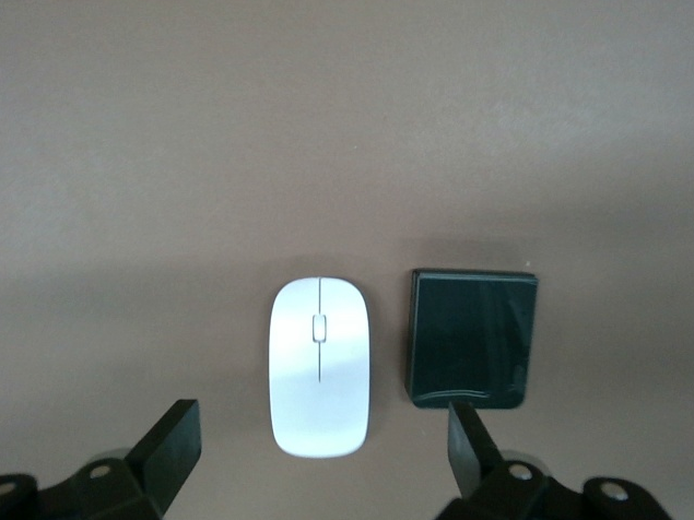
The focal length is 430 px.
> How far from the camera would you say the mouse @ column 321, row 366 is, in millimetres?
233 mm.
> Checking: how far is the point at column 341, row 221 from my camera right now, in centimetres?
24.9 cm.
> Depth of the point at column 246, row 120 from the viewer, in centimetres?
24.0 cm.
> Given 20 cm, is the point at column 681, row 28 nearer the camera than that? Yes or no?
No.
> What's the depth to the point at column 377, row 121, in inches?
9.5 in.
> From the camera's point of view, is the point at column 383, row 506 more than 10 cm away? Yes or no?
Yes.
